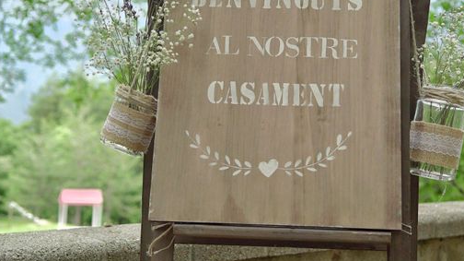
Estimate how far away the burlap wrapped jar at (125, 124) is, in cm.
175.9
